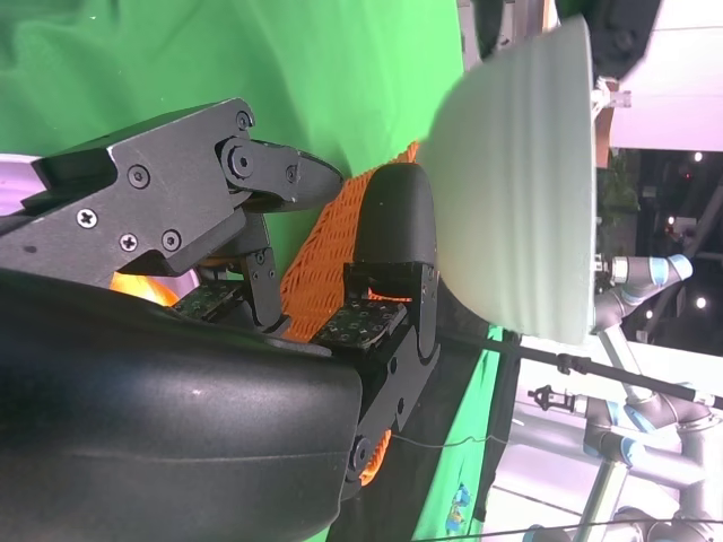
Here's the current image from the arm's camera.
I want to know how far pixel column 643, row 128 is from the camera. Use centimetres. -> About 225.5 centimetres from the camera.
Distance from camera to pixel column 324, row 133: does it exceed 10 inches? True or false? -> true
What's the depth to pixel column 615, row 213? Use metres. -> Depth: 4.022 metres.
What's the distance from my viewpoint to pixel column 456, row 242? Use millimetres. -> Close to 254 millimetres.
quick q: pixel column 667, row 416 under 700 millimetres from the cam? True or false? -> false
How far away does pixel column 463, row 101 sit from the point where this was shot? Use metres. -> Close to 0.239 metres.
